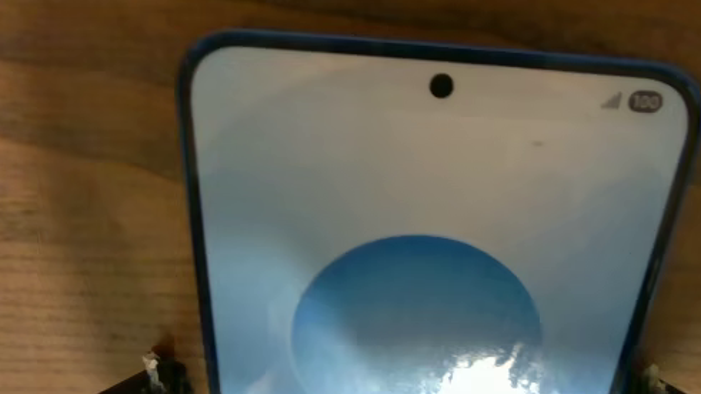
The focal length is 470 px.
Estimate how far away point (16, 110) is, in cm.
7.4
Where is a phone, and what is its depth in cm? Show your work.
Position in the image: (436, 186)
Edges: (196, 262), (660, 262)
Size in pixels = 660 - 196 = 464 px
Real size: about 7.6 cm
Distance from the camera = focal length * real size / size in pixels = 470 * 7.6 / 464 = 7.7 cm
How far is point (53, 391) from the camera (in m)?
0.096
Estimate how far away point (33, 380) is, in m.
0.095
